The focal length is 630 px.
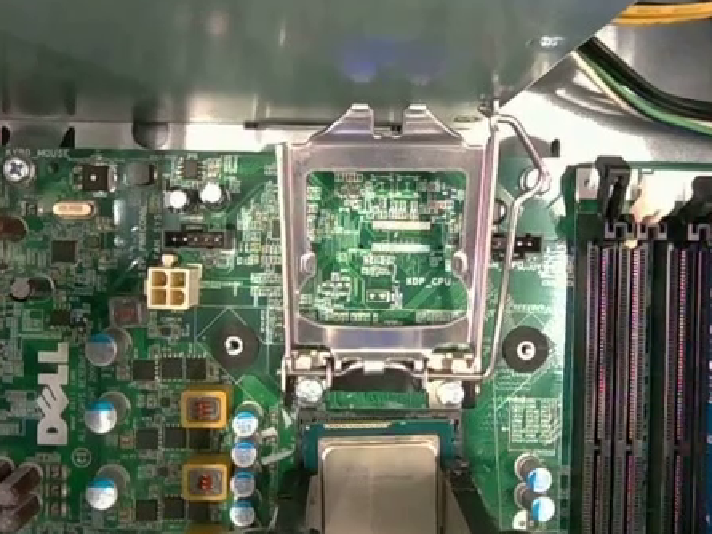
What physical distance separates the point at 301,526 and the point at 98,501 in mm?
61

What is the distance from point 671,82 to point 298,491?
0.147m

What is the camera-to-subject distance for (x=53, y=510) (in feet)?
0.531

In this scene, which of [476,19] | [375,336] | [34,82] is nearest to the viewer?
[476,19]

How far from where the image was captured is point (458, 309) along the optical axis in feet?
0.542

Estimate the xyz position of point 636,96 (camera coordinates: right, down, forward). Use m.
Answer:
(0.069, -0.042, 0.156)

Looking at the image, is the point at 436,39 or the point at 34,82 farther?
the point at 34,82

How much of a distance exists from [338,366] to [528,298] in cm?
5.3

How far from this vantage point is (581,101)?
17.3cm

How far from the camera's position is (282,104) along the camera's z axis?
141 millimetres

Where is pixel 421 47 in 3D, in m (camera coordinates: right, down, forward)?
(0.010, -0.035, 0.099)

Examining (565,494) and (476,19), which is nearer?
(476,19)

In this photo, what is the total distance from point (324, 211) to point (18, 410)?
94 mm

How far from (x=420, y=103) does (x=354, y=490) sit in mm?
93

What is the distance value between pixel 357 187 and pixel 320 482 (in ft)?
0.241

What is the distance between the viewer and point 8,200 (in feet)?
0.521

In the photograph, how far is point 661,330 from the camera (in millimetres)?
163

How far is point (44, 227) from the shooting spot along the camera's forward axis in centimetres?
16.0

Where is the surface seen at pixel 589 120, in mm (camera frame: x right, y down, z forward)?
(64, -40, 173)

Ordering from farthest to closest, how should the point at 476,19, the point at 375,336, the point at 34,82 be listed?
the point at 375,336 > the point at 34,82 > the point at 476,19

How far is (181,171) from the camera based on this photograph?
159mm

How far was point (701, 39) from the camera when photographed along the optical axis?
175 mm

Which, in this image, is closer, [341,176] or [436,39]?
[436,39]
